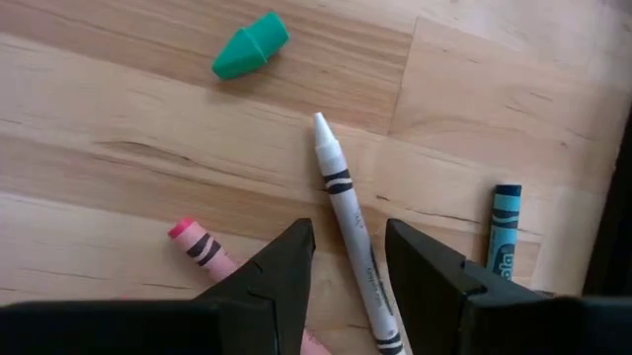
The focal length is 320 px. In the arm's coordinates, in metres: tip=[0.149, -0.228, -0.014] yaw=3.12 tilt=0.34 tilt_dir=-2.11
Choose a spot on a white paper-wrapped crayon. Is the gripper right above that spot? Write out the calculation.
White paper-wrapped crayon: pixel (347, 229)
Spot straight below the gripper: (353, 231)
Offset right in the image ≈ -0.003 m
Offset up in the image ≈ 0.002 m
Image right, in the arm's axes = (cos(yaw), sin(yaw)) = (cos(3.12), sin(3.12)) = (-1.000, 0.022)
Image up, in the arm's axes = (-sin(yaw), cos(yaw)) = (-0.022, -1.000)
Move = offset right * image right + offset up * image up = -0.003 * (-1.000, 0.022) + 0.002 * (-0.022, -1.000) = (0.003, -0.002) m
Goal = tip + move = (0.149, -0.228) + (0.003, -0.002) = (0.152, -0.230) m
Distance to move = sqrt(0.003^2 + (-0.002)^2) = 0.004 m
Lined up (within 0.02 m)? 0.004 < 0.02, so yes
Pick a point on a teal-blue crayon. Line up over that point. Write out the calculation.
Teal-blue crayon: pixel (504, 232)
Spot straight below the gripper: (353, 231)
Offset right in the image ≈ 0.056 m
Offset up in the image ≈ -0.003 m
Image right, in the arm's axes = (cos(yaw), sin(yaw)) = (cos(3.12), sin(3.12)) = (-1.000, 0.022)
Image up, in the arm's axes = (-sin(yaw), cos(yaw)) = (-0.022, -1.000)
Move = offset right * image right + offset up * image up = 0.056 * (-1.000, 0.022) + (-0.003) * (-0.022, -1.000) = (-0.056, 0.004) m
Goal = tip + move = (0.149, -0.228) + (-0.056, 0.004) = (0.093, -0.224) m
Distance to move = sqrt((-0.056)^2 + 0.004^2) = 0.056 m
Lined up already (within 0.02 m)? 0.056 >= 0.02, so no
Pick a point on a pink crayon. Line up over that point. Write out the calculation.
Pink crayon: pixel (202, 249)
Spot straight below the gripper: (353, 231)
Offset right in the image ≈ -0.048 m
Offset up in the image ≈ -0.003 m
Image right, in the arm's axes = (cos(yaw), sin(yaw)) = (cos(3.12), sin(3.12)) = (-1.000, 0.022)
Image up, in the arm's axes = (-sin(yaw), cos(yaw)) = (-0.022, -1.000)
Move = offset right * image right + offset up * image up = -0.048 * (-1.000, 0.022) + (-0.003) * (-0.022, -1.000) = (0.048, 0.002) m
Goal = tip + move = (0.149, -0.228) + (0.048, 0.002) = (0.197, -0.226) m
Distance to move = sqrt(0.048^2 + 0.002^2) = 0.048 m
Lined up already (within 0.02 m)? 0.048 >= 0.02, so no
